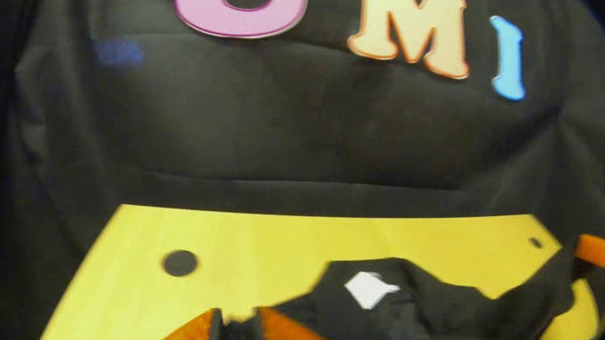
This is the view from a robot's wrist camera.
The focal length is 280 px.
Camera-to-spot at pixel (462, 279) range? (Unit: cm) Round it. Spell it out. Thirty-seven centimetres.
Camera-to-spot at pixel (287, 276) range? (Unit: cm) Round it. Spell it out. Thirty-three centimetres.
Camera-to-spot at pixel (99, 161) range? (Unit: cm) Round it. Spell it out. Fifty-two centimetres.
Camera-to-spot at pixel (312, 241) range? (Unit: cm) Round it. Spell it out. Forty-one centimetres.
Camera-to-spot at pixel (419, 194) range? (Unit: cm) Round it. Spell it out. Seventy-two centimetres.
